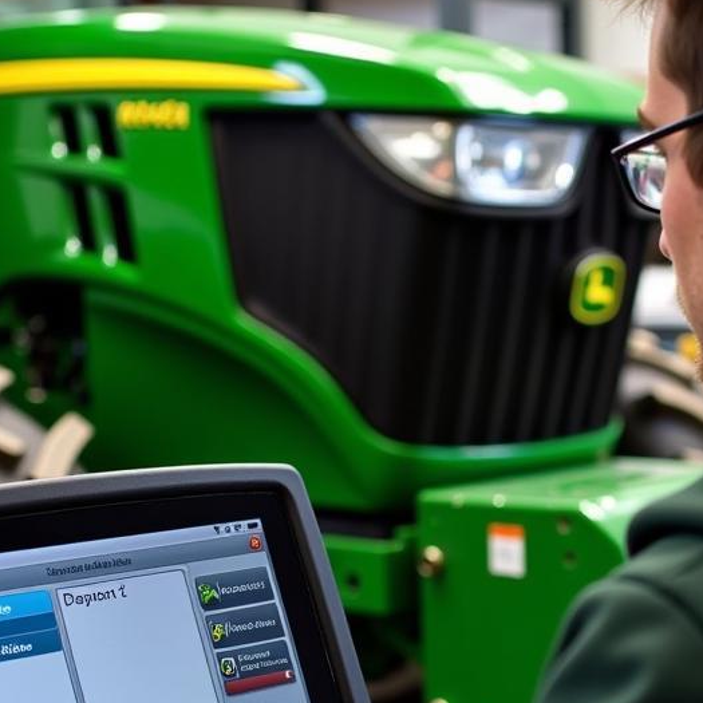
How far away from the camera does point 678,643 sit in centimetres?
63

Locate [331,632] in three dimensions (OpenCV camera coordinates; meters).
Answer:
(-0.01, 0.17, 1.08)

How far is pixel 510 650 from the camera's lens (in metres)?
2.30

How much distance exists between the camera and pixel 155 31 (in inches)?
101

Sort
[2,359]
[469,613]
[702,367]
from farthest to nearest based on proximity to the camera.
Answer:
[2,359] → [469,613] → [702,367]

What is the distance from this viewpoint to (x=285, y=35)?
8.08 feet

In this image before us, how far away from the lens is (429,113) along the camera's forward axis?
2.39m

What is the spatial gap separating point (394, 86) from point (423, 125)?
0.07m

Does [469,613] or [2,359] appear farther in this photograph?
[2,359]

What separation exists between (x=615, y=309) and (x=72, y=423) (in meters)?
0.85

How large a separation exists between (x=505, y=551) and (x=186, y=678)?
132cm

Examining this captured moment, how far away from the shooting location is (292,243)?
246 cm

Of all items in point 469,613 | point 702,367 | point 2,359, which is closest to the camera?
point 702,367

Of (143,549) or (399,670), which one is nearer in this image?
(143,549)

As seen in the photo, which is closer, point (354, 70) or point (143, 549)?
point (143, 549)

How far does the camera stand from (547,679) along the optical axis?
71cm

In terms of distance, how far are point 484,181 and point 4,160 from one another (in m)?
0.78

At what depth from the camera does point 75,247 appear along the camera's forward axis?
265 centimetres

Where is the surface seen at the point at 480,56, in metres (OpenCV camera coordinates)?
(0.19, -0.43, 2.57)

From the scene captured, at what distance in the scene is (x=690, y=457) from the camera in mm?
3050

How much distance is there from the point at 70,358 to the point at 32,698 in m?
1.84

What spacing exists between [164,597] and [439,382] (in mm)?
1463

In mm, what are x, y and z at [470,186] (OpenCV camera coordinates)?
(164, -225, 2400)
